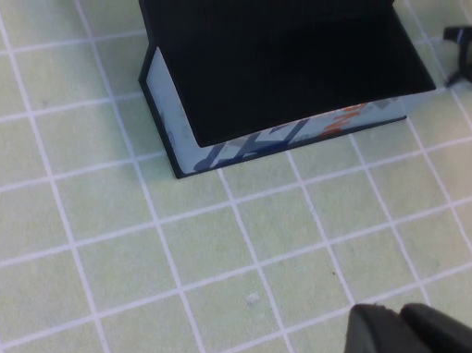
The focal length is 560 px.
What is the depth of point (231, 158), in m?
0.33
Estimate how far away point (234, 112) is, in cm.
30.4
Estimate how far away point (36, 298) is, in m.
0.29
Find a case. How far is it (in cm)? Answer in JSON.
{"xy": [286, 65], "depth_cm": 32.1}
